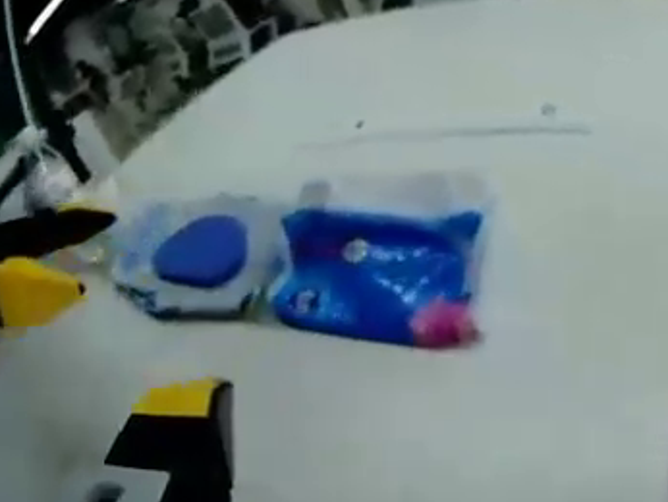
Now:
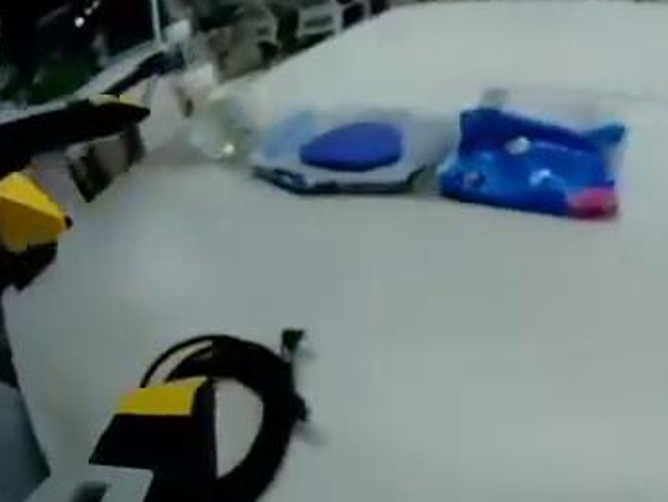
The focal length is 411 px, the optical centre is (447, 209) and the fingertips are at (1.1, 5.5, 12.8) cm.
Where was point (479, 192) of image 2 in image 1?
[316, 318]
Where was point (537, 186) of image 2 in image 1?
[377, 309]
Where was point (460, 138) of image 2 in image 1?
[288, 247]
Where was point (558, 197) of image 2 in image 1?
[402, 323]
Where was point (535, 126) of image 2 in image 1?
[373, 223]
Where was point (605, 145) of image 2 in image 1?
[461, 240]
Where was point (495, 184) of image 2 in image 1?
[332, 306]
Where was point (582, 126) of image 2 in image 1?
[432, 214]
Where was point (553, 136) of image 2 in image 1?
[396, 233]
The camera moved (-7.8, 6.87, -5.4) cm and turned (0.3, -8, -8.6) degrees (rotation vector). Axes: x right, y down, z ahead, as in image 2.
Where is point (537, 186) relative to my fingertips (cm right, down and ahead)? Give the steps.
In image 1: (377, 309)
Lens distortion: small
Corrected for the turn = (377, 309) rotated by (-0.3, 8, 8.6) degrees = (421, 302)
Shift in x = 421 - 537 = -116 px
Pixels from centre = 421 - 447 = -26 px
Depth = (focal length × move right - pixels from centre × move ahead) / shift = (411 × (-7.8) - (-26) × (-5.4)) / (-116) = (-3205.8 - 140.4) / (-116) = -3346.2 / (-116) = 28.8 cm
Right of the camera = (x - centre x) × depth / focal length = (537 - 447) × 28.8 / 411 = 6.3 cm
Down from the camera = (y - centre y) × depth / focal length = (186 - 209) × 28.8 / 411 = -1.6 cm
Offset = (right, down, depth) - fingertips = (6.3, -1.6, 28.8) - (1.1, 5.5, 12.8) = (5.2, -7.1, 16.0) cm
Would closing now pinch that exact spot? no
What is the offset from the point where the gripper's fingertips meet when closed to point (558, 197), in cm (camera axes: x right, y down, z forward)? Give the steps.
In image 1: (402, 323)
Lens distortion: small
Corrected for the turn = (402, 323) rotated by (-0.3, 8, 8.6) degrees = (443, 321)
Shift in y = 321 - 197 = 124 px
Pixels from centre = 321 - 209 = 112 px
Depth = (focal length × move down - pixels from centre × move ahead) / shift = (411 × 6.87 - 112 × (-5.4)) / 124 = (2823.57 - (-604.8)) / 124 = 3428.37 / 124 = 27.6 cm
Right of the camera ≈ 7.7 cm
Down from the camera ≈ -0.8 cm
Offset = (right, down, depth) - fingertips = (7.7, -0.8, 27.6) - (1.1, 5.5, 12.8) = (6.6, -6.3, 14.8) cm
Would closing now pinch that exact spot? no
